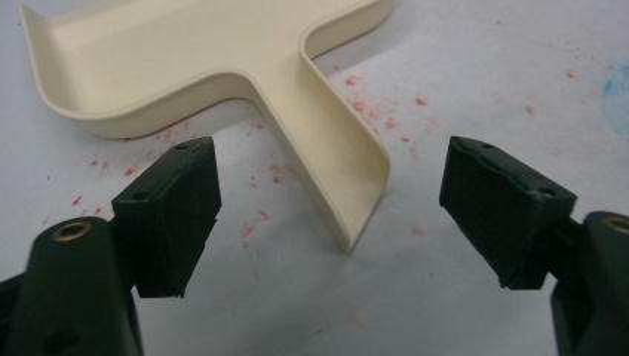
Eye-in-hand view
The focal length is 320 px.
How far from the camera would you say the spot at 514,117 is?
13cm
Given the spot at 368,312 and the spot at 258,155, return the one closer to the camera.
the spot at 368,312
please estimate depth for the spot at 341,57
15cm
